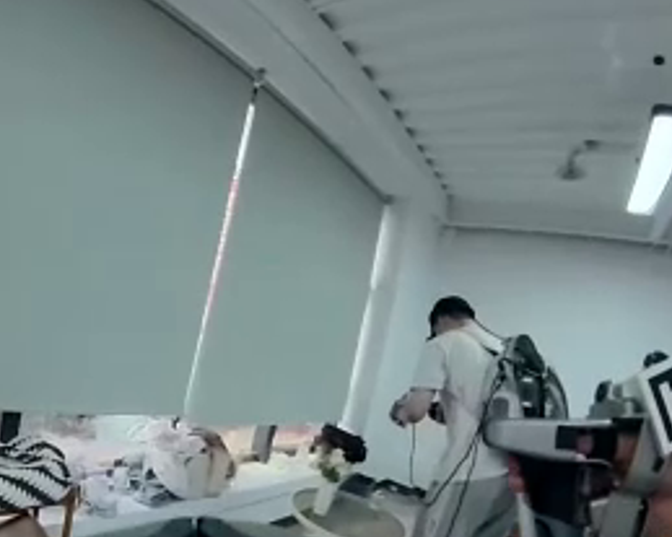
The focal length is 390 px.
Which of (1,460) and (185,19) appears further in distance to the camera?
(185,19)

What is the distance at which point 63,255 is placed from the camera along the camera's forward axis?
3.970 feet

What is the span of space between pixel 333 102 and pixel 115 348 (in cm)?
192.4

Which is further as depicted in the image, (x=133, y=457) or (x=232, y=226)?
(x=232, y=226)

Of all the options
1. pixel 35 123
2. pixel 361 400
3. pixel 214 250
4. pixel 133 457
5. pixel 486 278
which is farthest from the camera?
pixel 486 278

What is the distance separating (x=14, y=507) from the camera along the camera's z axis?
59.2 cm

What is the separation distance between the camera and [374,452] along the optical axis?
3.393m

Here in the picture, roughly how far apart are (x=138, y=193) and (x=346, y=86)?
143.9cm

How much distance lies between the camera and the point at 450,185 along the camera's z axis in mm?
3954

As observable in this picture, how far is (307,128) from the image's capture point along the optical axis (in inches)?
100.41

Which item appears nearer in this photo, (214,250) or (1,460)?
(1,460)

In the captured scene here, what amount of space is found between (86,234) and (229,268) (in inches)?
31.73

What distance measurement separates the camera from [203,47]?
178.9cm

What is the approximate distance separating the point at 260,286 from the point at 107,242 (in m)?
0.975

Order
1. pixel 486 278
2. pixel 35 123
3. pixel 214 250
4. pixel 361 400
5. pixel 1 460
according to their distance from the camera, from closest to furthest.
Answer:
1. pixel 1 460
2. pixel 35 123
3. pixel 214 250
4. pixel 361 400
5. pixel 486 278

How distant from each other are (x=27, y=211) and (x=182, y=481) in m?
1.320

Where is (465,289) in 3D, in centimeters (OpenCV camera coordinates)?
(131.2, 18.9, 413.0)

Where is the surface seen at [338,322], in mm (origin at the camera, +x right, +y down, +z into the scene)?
(27, 403, 2978)

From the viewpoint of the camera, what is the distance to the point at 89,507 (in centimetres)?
110.8

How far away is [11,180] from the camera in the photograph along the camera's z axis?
1034 mm

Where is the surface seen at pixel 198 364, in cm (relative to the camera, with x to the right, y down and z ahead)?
(-66.5, 47.4, 181.2)

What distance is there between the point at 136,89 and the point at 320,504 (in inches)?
82.25

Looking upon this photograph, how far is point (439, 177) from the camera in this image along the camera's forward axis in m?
3.836
